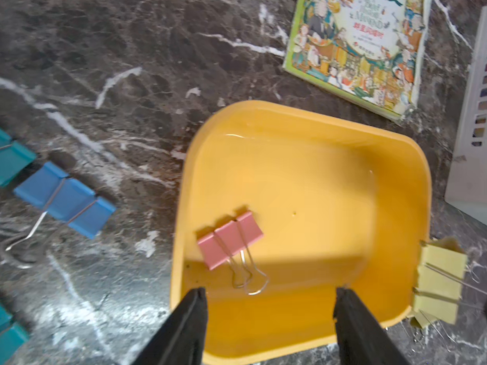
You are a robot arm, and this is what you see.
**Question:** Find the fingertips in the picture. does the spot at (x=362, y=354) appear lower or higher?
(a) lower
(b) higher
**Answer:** a

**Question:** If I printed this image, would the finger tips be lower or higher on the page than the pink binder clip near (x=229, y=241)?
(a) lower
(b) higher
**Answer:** a

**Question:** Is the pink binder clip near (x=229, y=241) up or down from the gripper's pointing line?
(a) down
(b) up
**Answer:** a

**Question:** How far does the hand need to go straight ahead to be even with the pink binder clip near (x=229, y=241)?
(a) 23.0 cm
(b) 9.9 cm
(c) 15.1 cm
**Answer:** b

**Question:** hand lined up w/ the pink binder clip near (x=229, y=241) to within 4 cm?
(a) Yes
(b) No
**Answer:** b

